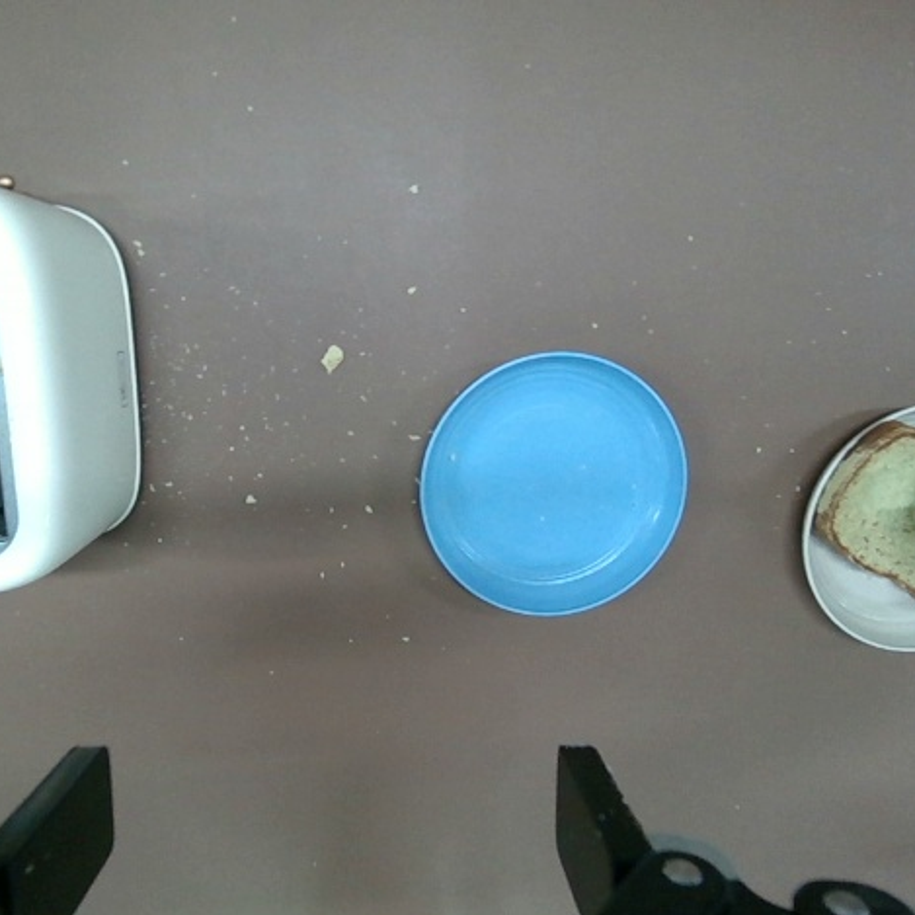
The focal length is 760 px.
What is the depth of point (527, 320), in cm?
55.7
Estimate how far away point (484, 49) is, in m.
0.52
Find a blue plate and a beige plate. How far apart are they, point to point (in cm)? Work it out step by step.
Blue plate: pixel (555, 469), depth ~ 57.5 cm
Beige plate: pixel (861, 603), depth ~ 60.0 cm
Offset in the image plane ~ 27.4 cm
Depth offset = 60.0 - 57.5 = 2.5 cm
Straight-line distance = sqrt(offset in the image plane**2 + depth offset**2) = sqrt(27.4**2 + 2.5**2) = 27.5 cm
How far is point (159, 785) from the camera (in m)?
0.62
